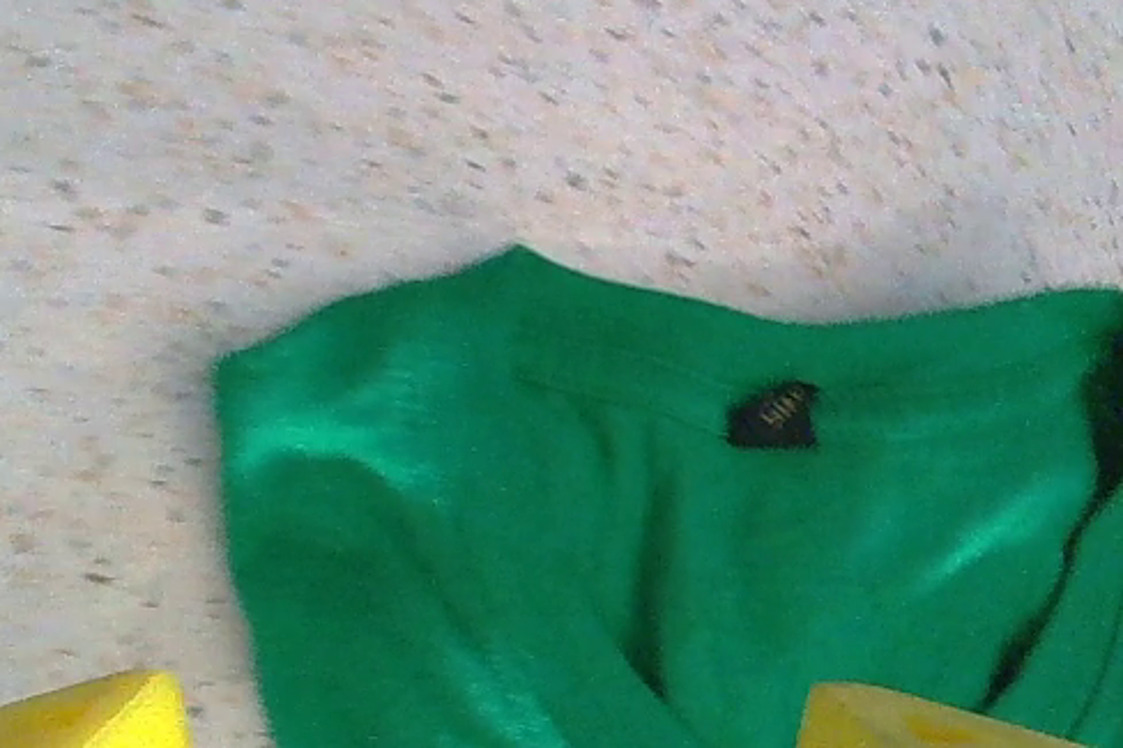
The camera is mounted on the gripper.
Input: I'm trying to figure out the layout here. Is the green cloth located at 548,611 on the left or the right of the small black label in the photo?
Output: left
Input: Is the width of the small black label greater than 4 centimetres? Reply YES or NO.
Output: NO
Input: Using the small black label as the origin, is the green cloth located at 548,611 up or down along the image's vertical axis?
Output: down
